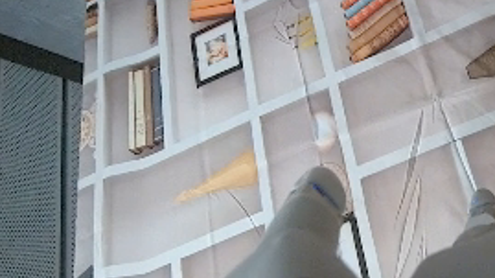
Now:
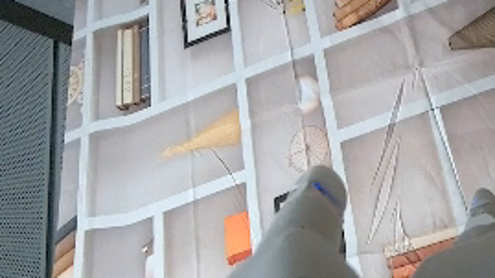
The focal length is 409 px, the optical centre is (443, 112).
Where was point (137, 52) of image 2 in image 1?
[148, 93]
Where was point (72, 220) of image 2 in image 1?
[88, 269]
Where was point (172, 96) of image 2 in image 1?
[185, 137]
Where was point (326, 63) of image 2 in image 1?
[342, 97]
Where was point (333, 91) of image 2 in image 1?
[351, 125]
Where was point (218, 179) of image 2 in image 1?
[235, 222]
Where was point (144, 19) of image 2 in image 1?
[154, 59]
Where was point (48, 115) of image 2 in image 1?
[59, 154]
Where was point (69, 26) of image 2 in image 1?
[77, 65]
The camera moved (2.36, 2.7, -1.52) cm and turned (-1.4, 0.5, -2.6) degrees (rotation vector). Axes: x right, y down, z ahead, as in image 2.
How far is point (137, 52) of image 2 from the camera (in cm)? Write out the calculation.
In image 1: (148, 93)
Lens distortion: small, but non-square pixels can throw off triangulation
Estimated depth: about 73.9 cm
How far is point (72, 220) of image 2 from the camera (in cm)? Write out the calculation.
In image 1: (88, 269)
Lens distortion: small, but non-square pixels can throw off triangulation
Estimated depth: about 66.6 cm
